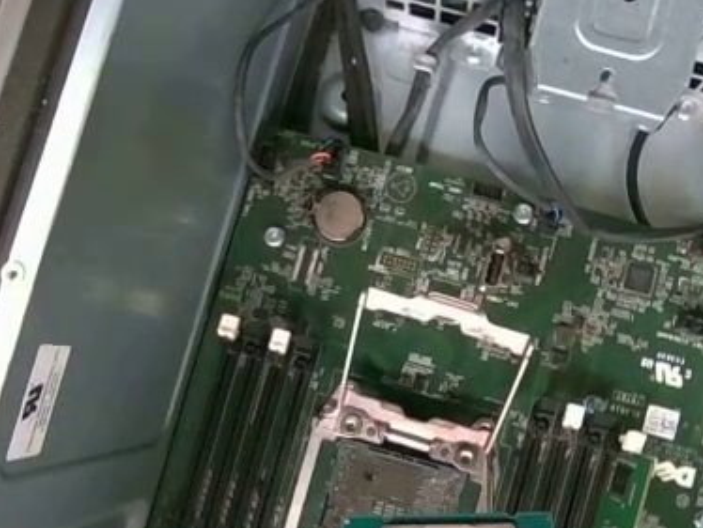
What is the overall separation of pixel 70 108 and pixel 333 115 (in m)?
0.178

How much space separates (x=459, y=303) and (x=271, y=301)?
0.248ft

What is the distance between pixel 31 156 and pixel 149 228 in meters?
0.075

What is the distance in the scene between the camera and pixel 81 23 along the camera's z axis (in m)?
0.164

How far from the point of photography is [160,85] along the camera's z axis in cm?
21.7

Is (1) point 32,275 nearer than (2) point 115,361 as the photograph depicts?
Yes

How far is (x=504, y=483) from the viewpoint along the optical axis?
284mm

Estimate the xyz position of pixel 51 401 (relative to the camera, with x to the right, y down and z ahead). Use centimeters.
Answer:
(-7.9, 3.7, 20.1)

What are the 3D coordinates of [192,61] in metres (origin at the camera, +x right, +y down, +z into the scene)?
(-0.047, -0.061, 0.234)

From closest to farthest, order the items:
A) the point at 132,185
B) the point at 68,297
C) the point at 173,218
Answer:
the point at 68,297
the point at 132,185
the point at 173,218

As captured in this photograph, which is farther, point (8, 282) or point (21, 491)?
point (21, 491)

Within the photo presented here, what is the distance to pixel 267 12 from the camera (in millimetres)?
290

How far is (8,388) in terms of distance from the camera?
17.9 cm

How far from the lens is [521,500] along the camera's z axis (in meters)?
0.278

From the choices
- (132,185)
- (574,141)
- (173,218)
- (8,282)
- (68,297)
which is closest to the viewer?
(8,282)

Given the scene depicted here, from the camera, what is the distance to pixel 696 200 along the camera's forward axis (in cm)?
30.7

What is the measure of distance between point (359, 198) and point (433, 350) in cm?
6.8

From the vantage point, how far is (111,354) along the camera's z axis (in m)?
0.231

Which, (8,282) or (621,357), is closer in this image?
(8,282)

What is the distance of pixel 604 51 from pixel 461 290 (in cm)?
11.0

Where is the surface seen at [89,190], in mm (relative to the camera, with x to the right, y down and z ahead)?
(-65, -18, 193)

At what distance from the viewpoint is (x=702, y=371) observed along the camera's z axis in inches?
11.16

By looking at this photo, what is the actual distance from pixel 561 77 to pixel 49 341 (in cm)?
16.0
